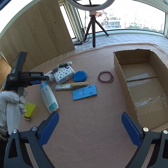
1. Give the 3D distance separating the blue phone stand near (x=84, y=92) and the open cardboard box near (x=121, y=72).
roughly 5.0 inches
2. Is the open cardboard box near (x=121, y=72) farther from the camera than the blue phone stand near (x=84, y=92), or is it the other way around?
the blue phone stand
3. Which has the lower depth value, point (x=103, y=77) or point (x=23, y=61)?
point (x=23, y=61)
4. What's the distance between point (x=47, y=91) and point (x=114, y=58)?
roughly 10.1 inches
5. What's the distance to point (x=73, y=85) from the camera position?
roughly 10.1 inches
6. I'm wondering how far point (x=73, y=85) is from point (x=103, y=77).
roughly 4.1 inches
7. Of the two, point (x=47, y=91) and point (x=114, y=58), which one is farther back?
point (x=47, y=91)
